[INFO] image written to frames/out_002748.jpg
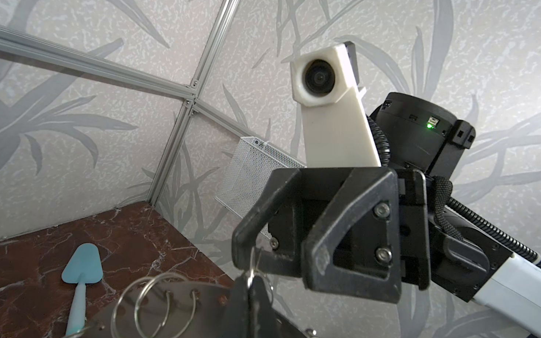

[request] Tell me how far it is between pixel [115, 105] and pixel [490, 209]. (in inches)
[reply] around 34.6 in
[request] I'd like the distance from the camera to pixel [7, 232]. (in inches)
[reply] around 19.4 in
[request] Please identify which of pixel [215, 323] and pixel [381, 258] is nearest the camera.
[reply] pixel [215, 323]
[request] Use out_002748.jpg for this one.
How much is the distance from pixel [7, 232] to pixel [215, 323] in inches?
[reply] around 26.7 in
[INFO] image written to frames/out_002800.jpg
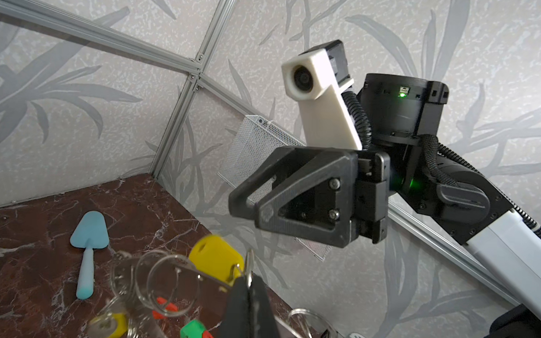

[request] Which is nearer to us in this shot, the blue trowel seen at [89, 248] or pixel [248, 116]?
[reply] the blue trowel seen at [89, 248]
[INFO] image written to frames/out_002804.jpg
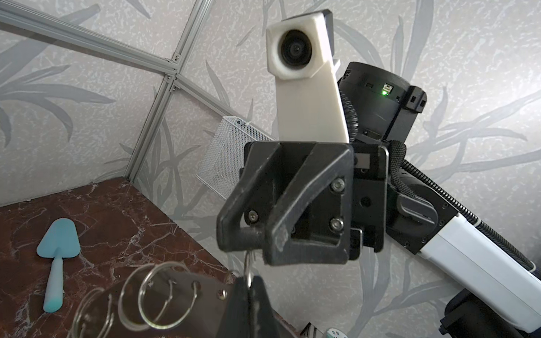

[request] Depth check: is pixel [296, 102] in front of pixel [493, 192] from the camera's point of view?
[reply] yes
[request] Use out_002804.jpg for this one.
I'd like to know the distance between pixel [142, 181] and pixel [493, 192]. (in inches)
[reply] around 38.8 in
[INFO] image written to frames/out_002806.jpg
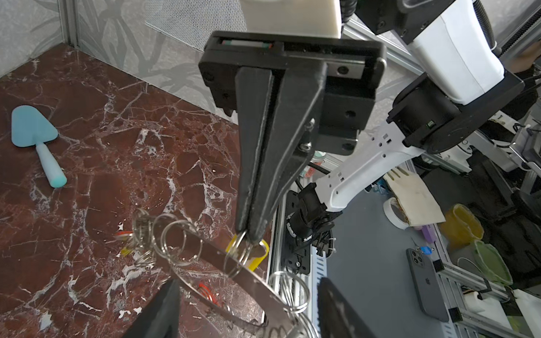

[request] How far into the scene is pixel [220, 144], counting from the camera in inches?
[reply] around 27.1 in
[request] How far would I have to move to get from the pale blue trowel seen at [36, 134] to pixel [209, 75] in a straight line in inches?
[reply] around 21.3 in
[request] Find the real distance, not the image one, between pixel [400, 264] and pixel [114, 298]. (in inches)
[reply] around 27.9 in
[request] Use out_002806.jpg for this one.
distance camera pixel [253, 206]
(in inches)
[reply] around 4.6 in
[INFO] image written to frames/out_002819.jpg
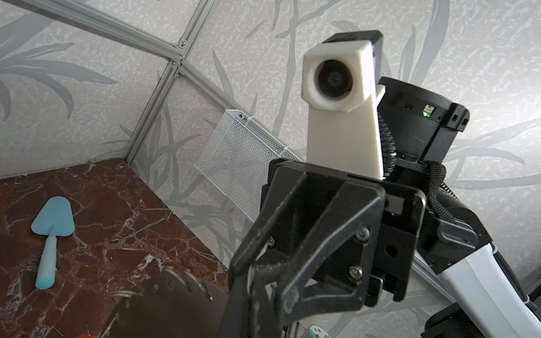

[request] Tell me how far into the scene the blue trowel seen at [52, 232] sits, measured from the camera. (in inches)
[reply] around 18.7 in
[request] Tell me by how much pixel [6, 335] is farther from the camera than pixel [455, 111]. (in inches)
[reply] around 5.5 in
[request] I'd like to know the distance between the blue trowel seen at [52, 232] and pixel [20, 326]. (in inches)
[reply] around 6.4 in
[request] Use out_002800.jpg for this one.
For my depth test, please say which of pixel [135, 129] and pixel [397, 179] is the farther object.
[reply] pixel [135, 129]
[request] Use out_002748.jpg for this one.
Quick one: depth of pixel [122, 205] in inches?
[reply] around 30.6 in
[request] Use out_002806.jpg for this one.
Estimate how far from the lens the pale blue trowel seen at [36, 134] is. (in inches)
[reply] around 18.1 in
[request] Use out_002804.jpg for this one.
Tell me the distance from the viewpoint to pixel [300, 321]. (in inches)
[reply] around 30.4 in
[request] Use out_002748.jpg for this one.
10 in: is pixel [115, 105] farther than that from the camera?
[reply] yes
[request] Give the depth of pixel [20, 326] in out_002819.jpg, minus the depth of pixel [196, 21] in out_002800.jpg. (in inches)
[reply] -11.8 in
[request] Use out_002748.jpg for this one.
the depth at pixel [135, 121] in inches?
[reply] around 25.4 in
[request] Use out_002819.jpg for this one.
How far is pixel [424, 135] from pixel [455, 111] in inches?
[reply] around 1.1 in
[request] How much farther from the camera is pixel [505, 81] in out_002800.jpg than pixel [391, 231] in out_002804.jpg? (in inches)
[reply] 12.2 in
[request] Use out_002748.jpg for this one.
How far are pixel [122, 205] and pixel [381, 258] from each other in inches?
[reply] around 33.1 in
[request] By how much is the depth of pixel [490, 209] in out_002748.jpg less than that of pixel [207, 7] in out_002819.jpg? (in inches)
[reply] 3.7 in
